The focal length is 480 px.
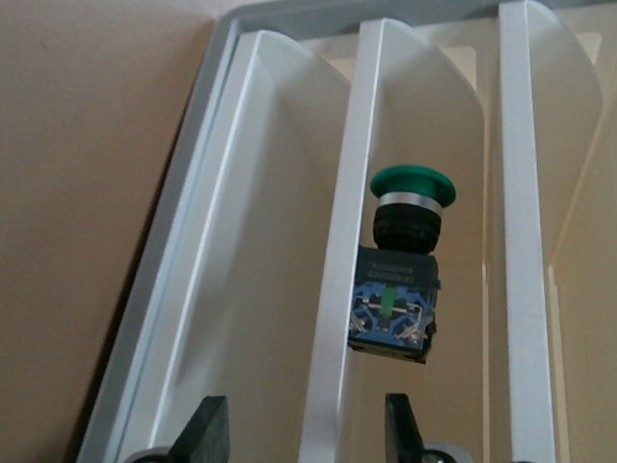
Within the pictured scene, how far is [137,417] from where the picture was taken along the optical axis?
0.563 feet

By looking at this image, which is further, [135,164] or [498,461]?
[135,164]

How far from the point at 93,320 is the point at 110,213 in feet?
0.13

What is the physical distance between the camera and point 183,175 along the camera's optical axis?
210 mm

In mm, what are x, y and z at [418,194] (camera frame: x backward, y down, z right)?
(-201, -15, 47)

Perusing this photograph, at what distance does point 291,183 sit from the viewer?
0.28m

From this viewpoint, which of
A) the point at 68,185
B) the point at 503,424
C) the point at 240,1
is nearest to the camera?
the point at 503,424

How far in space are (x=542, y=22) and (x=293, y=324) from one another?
0.20 m

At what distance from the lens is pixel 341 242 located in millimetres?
184

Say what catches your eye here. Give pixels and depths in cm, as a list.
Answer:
- green button (399, 270): 18.3 cm

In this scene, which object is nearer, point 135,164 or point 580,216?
point 135,164

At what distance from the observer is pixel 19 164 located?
0.15 metres

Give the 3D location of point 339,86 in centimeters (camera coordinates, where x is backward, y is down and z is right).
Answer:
(-25.9, -7.8, 1.7)

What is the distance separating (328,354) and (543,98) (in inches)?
7.28

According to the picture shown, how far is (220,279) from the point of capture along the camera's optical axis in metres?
0.21

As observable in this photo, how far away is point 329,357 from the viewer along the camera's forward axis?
0.16 meters

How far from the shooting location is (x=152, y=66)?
212 millimetres

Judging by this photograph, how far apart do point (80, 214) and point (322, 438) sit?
4.51 inches
